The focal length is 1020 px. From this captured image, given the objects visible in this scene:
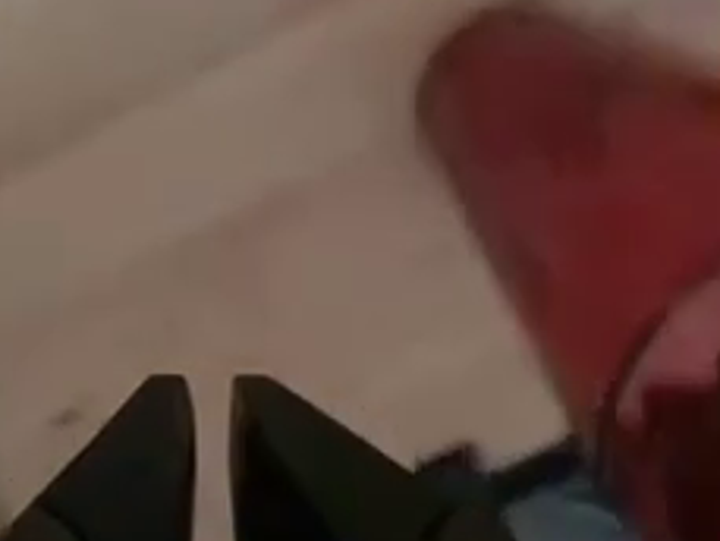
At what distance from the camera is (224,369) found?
37.0 cm

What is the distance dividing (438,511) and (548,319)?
5.84 inches

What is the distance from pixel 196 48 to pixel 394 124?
7.0cm

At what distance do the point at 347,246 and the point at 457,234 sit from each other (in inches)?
1.49

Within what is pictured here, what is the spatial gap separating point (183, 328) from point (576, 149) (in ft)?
0.547

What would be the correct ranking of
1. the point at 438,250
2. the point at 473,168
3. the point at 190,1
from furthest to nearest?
the point at 438,250, the point at 190,1, the point at 473,168

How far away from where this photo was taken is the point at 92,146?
313 millimetres

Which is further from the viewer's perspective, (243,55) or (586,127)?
(243,55)

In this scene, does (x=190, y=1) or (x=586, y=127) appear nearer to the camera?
(x=586, y=127)

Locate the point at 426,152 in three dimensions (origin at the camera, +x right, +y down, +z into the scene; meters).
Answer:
(0.020, -0.038, 0.345)

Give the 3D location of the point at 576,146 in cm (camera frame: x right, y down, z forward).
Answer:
(4.6, -2.7, 23.9)

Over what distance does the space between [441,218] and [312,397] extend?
0.272 feet

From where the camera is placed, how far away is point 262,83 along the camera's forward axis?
1.040 feet

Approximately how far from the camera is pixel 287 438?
0.088 metres

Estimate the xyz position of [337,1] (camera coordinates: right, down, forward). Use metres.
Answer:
(-0.007, -0.081, 0.310)

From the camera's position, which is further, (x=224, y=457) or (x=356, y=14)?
(x=224, y=457)

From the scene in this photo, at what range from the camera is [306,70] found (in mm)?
319

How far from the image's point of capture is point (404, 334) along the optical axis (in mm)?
381

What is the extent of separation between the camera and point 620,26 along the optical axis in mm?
339

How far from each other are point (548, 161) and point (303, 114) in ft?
0.346

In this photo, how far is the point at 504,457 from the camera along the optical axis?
1.396ft

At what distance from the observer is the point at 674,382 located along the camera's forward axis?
0.220 metres

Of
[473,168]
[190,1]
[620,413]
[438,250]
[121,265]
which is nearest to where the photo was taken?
[620,413]
